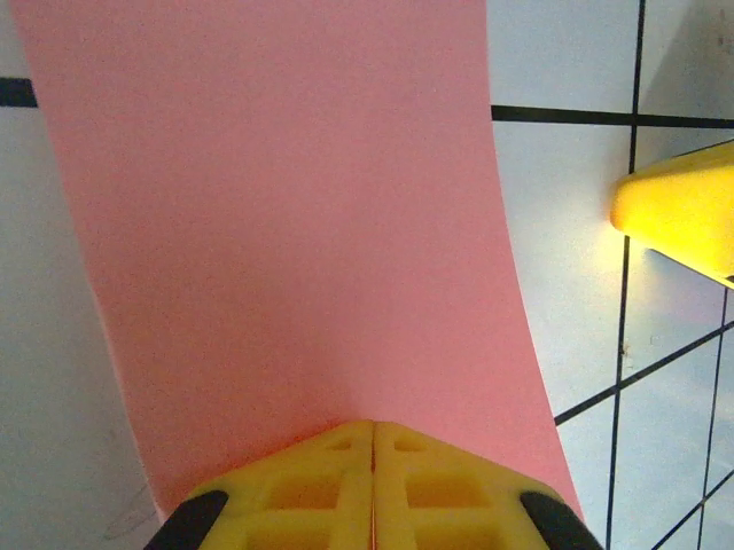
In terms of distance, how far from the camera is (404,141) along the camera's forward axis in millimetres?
105

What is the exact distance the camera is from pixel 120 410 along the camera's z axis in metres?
0.079

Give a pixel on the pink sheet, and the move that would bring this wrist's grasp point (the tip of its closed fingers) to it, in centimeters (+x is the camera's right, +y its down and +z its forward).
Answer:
(288, 229), offset (-1.7, -4.4, -0.1)

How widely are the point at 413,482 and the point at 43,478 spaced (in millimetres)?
60

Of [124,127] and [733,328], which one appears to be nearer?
[124,127]

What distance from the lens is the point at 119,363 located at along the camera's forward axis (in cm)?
7.8

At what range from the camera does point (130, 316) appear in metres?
0.078

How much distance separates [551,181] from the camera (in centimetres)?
13.5

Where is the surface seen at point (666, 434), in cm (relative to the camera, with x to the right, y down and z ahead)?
(14.1, 7.4, 21.0)

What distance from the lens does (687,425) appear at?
0.223m

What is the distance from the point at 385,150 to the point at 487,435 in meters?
0.090

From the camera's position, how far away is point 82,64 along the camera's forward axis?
0.069m

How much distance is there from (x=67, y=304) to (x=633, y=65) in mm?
176

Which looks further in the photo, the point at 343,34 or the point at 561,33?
the point at 561,33

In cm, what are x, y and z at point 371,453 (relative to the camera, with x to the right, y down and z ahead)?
(0.1, 2.9, 7.6)

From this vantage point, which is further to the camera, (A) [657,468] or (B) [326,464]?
(A) [657,468]

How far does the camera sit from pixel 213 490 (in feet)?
0.212
